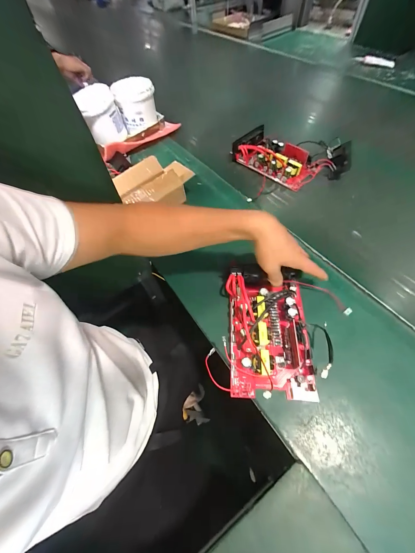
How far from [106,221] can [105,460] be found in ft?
1.09

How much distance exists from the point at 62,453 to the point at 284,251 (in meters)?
0.35

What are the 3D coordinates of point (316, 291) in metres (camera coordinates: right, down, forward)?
(0.201, 0.027, 0.419)

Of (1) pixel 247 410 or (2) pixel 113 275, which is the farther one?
(1) pixel 247 410

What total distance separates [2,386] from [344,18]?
2012 mm

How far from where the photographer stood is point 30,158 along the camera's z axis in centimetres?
34.8

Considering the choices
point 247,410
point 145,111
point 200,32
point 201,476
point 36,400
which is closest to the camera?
point 36,400

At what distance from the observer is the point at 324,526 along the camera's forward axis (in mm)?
273

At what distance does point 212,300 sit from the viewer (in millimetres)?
443

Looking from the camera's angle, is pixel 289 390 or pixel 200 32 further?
pixel 200 32

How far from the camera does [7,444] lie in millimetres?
183

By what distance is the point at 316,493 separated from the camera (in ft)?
0.95

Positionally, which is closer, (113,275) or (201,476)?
(201,476)

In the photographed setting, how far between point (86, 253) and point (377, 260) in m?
0.78

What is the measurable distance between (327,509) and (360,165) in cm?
98.8

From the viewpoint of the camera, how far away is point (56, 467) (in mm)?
224

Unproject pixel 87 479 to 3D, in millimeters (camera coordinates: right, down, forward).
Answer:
(-156, 265, 296)

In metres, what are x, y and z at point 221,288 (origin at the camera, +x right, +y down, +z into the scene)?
(0.028, 0.023, 0.448)

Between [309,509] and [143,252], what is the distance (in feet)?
1.35

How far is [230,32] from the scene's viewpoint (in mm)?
1269

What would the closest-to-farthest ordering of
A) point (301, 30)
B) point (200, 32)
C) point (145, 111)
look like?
point (145, 111) < point (301, 30) < point (200, 32)

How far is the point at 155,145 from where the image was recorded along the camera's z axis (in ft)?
2.36

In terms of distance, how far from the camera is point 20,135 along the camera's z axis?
322 millimetres
